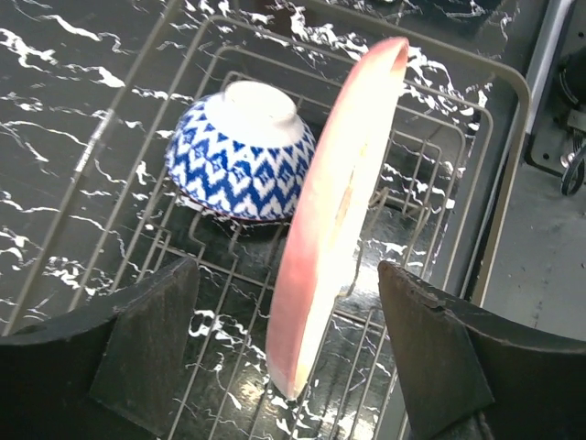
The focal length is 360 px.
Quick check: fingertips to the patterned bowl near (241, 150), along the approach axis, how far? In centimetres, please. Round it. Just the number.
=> 9
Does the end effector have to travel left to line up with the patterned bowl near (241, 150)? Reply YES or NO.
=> YES.
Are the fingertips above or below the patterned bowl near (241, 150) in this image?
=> Below.
